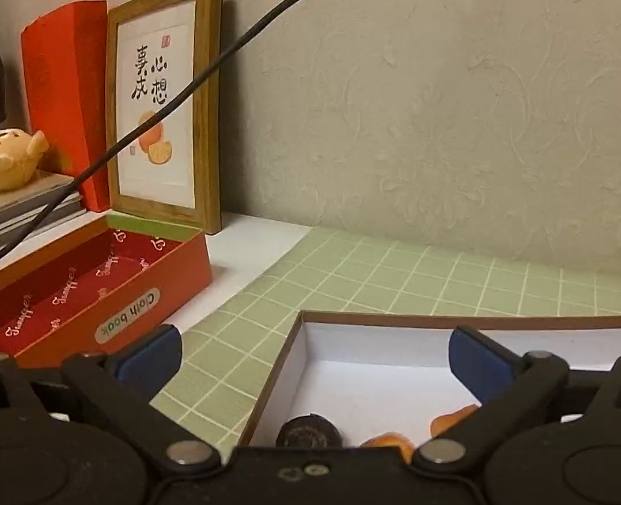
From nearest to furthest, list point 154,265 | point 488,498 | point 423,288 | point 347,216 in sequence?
point 488,498 → point 154,265 → point 423,288 → point 347,216

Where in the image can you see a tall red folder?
(63, 90)

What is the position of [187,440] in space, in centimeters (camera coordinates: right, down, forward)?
(-2.1, 3.2, 6.5)

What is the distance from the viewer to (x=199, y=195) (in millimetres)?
558

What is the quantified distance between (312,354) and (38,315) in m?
0.31

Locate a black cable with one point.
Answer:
[271,15]

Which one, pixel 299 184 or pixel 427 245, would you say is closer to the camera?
pixel 427 245

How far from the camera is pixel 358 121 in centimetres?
49.4

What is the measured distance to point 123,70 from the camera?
1.945 feet

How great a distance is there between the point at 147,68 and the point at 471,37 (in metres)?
0.45

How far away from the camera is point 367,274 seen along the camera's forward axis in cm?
43.3

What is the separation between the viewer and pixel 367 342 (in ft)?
1.02

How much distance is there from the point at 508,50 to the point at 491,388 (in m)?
0.39

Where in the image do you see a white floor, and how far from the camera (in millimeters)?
(356, 394), 292 millimeters

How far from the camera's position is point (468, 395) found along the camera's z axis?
0.28 m

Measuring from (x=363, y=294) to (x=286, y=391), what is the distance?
0.504 feet

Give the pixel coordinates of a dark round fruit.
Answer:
(308,433)

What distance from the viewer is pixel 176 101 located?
299 millimetres

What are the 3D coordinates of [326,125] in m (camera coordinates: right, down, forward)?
(0.020, -0.156, 0.517)

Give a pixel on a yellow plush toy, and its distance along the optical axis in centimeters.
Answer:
(3, 162), 59.3 centimeters

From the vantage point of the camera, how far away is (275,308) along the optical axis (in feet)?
1.29

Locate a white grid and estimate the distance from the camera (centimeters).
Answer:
[443,275], 41.7 centimeters

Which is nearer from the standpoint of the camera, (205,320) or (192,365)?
(192,365)
